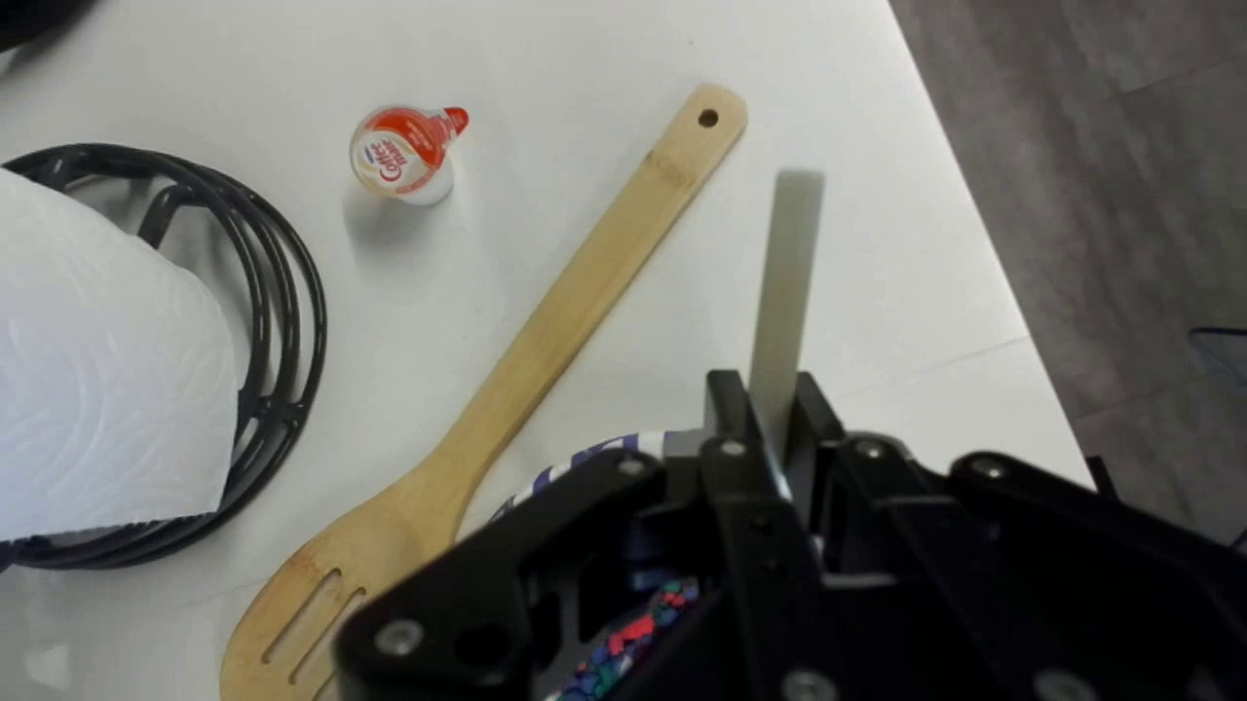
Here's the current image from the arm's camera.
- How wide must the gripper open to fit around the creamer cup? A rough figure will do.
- 38mm
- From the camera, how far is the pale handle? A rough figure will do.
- 148mm
